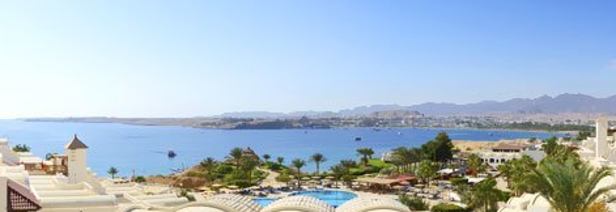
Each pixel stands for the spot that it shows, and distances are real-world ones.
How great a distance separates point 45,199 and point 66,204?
1017 mm

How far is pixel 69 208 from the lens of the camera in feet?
72.3

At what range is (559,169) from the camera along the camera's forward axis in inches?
774

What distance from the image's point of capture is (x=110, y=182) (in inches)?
1906

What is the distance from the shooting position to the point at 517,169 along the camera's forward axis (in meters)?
55.6

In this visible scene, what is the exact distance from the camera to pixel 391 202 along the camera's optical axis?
19.0m

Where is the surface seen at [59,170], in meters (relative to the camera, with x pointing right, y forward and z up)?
(-16.16, 40.53, -4.22)

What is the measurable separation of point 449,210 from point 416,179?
89.7 ft

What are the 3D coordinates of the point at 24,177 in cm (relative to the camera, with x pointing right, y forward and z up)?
(-1094, 2400, -275)

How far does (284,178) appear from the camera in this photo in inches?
3104

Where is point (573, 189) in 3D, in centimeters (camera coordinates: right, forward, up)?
(824, 1938, -259)

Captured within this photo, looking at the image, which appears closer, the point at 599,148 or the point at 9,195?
the point at 9,195

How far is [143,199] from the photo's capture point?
32.9 metres

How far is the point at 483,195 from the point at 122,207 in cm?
3488

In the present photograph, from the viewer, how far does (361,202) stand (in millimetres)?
20273

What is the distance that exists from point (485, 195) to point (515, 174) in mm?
6120

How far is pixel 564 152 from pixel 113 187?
4598 cm

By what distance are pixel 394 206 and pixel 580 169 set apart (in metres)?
6.49

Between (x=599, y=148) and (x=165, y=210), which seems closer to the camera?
(x=165, y=210)

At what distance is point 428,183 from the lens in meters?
75.3
